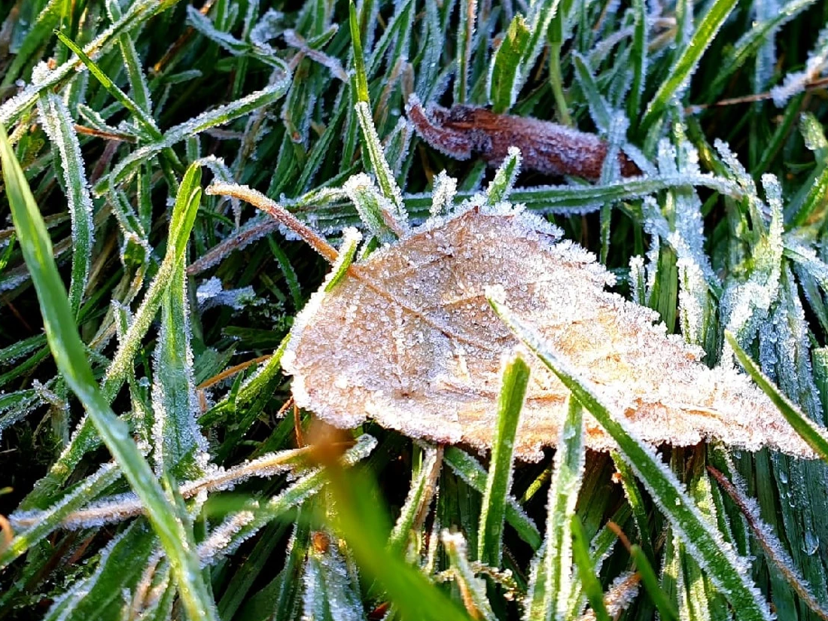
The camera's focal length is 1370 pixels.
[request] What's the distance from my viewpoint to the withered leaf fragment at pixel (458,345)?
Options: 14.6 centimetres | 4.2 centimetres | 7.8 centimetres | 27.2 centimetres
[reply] 14.6 centimetres
